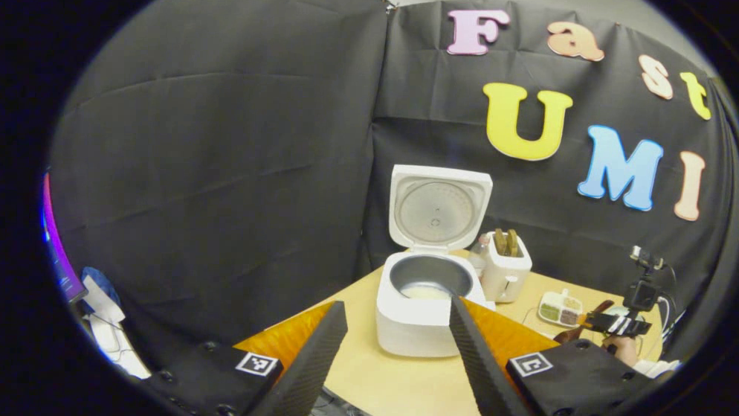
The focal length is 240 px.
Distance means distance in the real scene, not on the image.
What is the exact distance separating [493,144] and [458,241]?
1.659ft

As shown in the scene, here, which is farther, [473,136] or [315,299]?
[315,299]

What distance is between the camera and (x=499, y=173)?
843 millimetres

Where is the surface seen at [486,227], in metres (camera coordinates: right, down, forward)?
(0.503, 0.098, 0.932)

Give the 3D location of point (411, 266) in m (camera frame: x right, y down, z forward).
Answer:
(0.117, 0.191, 0.649)

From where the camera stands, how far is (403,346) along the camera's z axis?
431 mm

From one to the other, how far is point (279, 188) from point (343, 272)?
637 millimetres

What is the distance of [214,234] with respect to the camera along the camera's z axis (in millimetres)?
701

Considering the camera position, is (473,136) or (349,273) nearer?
(473,136)

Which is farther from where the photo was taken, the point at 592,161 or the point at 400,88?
the point at 400,88

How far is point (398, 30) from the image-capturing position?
975mm

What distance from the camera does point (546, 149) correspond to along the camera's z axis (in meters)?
0.68

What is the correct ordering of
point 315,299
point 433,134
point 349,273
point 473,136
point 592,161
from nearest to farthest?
point 592,161 < point 473,136 < point 433,134 < point 315,299 < point 349,273

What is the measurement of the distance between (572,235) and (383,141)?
102.1 centimetres

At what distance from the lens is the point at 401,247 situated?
4.108 ft

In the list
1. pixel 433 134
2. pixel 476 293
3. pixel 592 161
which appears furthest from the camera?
pixel 433 134

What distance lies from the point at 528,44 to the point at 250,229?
141.0cm

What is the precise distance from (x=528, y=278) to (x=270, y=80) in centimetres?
128.5

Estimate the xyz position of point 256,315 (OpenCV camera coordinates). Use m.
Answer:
(-0.531, 0.552, 0.891)

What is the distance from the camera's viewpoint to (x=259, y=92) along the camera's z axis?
679 mm

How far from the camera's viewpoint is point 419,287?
0.66 meters

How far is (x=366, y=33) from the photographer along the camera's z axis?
3.020 ft

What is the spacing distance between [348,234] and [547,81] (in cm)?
122.9
